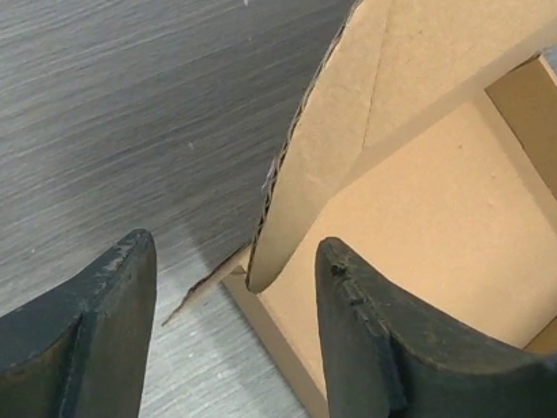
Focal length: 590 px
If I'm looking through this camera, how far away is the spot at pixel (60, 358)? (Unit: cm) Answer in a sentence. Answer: From the viewpoint of this photo, the spot at pixel (60, 358) is 7.2 cm away.
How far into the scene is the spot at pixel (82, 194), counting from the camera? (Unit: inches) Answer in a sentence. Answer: The spot at pixel (82, 194) is at a depth of 14.1 in.
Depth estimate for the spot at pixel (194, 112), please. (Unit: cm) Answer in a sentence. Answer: From the lens, the spot at pixel (194, 112) is about 38.6 cm away.
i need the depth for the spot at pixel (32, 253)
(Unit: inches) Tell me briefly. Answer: The spot at pixel (32, 253) sits 13.6 in from the camera.
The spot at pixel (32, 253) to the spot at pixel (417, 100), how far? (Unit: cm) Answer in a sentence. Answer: Measured point to point, the spot at pixel (32, 253) and the spot at pixel (417, 100) are 28.0 cm apart.
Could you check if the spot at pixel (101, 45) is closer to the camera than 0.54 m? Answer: yes
